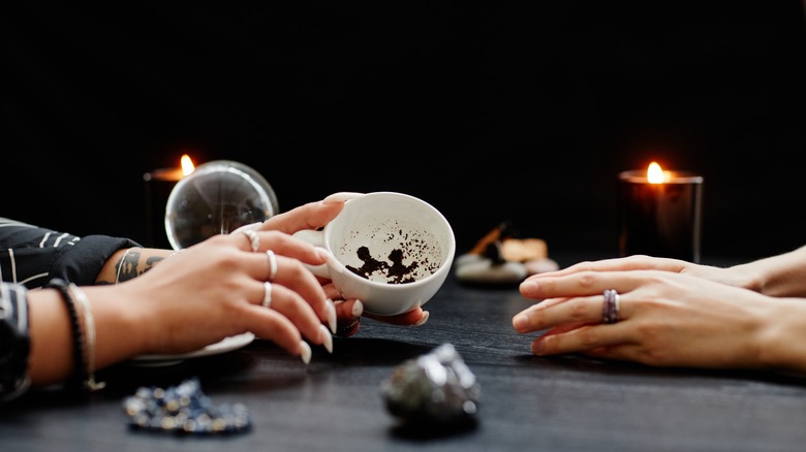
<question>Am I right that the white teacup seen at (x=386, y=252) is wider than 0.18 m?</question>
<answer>Nope</answer>
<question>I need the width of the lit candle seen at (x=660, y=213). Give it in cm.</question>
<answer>~7.8 cm</answer>
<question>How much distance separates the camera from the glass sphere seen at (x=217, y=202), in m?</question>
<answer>~1.244 m</answer>
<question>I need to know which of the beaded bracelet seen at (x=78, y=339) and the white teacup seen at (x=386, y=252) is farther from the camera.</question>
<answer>The white teacup</answer>
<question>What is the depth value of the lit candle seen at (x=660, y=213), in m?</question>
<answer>~1.268 m</answer>
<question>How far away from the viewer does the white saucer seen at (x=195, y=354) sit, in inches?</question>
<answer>~37.8 in</answer>
